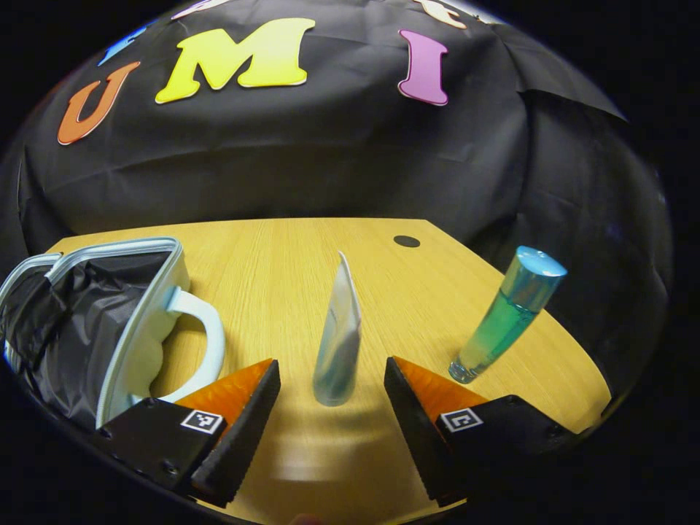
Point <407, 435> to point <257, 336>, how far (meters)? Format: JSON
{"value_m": 0.162}
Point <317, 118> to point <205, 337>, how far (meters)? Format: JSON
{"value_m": 0.463}
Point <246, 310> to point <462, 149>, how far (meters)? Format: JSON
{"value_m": 0.609}
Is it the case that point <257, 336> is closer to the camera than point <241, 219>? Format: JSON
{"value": true}
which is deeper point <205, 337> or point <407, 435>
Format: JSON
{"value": "point <205, 337>"}
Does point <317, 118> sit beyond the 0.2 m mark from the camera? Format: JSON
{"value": true}
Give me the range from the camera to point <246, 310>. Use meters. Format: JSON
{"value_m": 0.222}
